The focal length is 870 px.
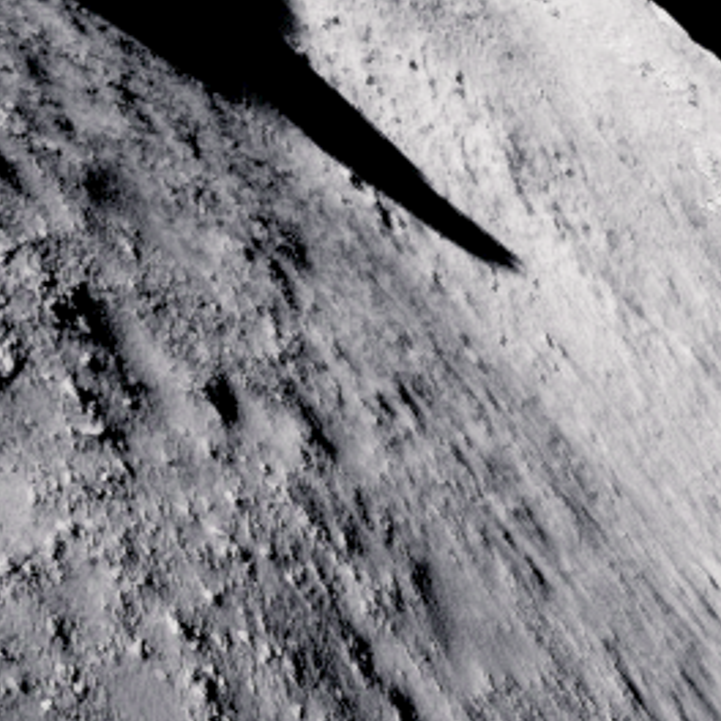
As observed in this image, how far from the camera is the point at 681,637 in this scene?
10808mm

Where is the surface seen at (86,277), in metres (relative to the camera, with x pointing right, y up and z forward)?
(-1.69, 0.52, 5.42)

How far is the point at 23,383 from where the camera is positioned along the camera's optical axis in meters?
3.98

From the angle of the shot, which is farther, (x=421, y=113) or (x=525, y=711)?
(x=421, y=113)

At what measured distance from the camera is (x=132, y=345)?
5.21 m

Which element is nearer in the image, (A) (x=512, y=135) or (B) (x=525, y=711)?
(B) (x=525, y=711)

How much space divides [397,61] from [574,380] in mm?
15758

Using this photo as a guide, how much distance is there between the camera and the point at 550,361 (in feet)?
63.8

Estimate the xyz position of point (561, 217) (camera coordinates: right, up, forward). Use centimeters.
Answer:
(730, 521, 3154)

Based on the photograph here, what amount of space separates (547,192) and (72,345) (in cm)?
2984

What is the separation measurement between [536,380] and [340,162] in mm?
6607

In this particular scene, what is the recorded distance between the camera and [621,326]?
27.2 metres

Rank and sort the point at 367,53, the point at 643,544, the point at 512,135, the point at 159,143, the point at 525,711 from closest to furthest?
the point at 525,711 → the point at 159,143 → the point at 643,544 → the point at 367,53 → the point at 512,135

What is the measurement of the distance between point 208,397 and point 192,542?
62.5 inches

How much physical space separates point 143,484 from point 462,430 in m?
6.78

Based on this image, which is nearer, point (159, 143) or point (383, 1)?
point (159, 143)

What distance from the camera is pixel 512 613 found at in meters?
6.96

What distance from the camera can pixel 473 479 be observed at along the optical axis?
30.2 ft

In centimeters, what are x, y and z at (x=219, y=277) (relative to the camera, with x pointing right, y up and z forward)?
(-123, 74, 775)

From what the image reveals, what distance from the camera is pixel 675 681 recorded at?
910cm

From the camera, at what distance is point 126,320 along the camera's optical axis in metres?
5.42

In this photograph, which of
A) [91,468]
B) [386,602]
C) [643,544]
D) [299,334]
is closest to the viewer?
[91,468]

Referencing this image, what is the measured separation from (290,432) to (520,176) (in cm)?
2709
